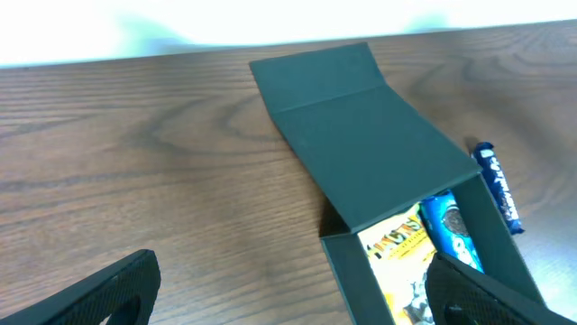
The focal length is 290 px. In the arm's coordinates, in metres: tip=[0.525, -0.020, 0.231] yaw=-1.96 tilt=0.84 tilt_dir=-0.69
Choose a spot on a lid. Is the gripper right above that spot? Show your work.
Lid: at (381, 161)
Spot straight below the gripper: (218, 264)
Error right in the image ≈ 0.169 m
Error up in the image ≈ 0.116 m
Image right, in the arm's axes = (cos(yaw), sin(yaw)) = (cos(-1.96), sin(-1.96)) = (-0.379, -0.925)
Image up, in the arm's axes = (-sin(yaw), cos(yaw)) = (0.925, -0.379)
Move = error right × image right + error up × image up = 0.169 × (-0.379, -0.925) + 0.116 × (0.925, -0.379) = (0.043, -0.200) m
Target = tip + move = (0.525, -0.020) + (0.043, -0.200) = (0.568, -0.220) m
Length of the move = √(0.043² + (-0.200)²) = 0.205 m
Lined up (within 0.02 m)? 0.205 ≥ 0.02, so no
